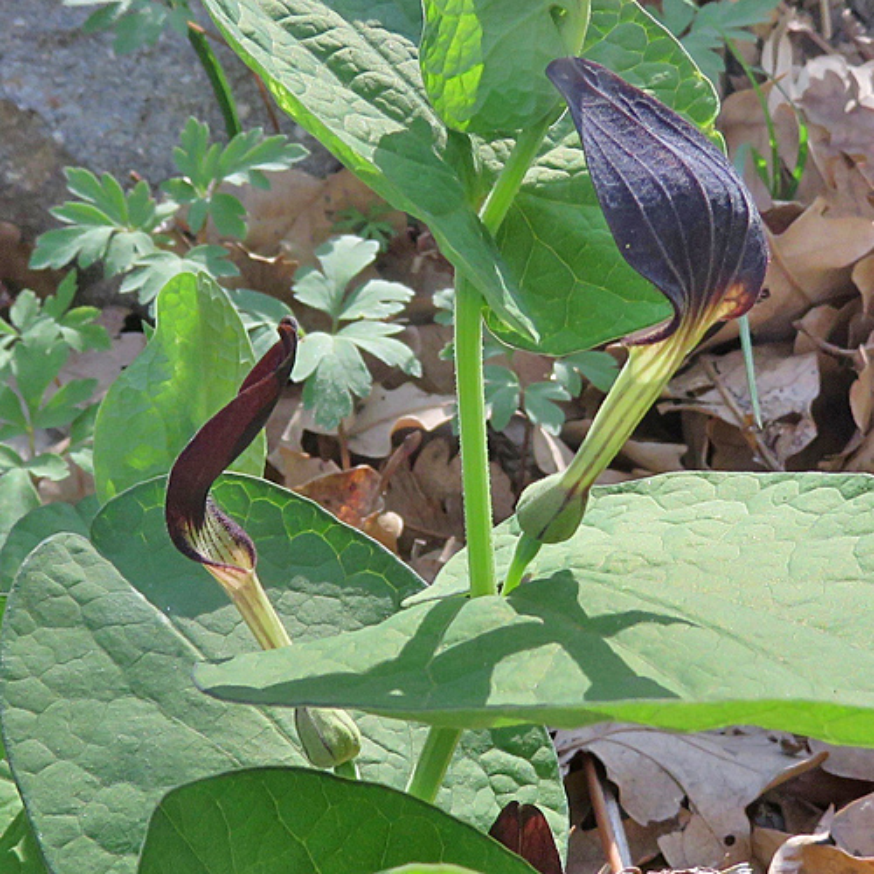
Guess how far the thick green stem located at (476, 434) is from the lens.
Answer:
About 14.0cm.
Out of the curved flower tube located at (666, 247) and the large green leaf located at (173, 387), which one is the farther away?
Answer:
The large green leaf lies farther out.
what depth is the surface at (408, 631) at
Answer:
13.2cm, roughly.
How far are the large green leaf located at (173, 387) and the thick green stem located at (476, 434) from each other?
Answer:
Roughly 4.8cm.
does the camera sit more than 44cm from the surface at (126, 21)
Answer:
No
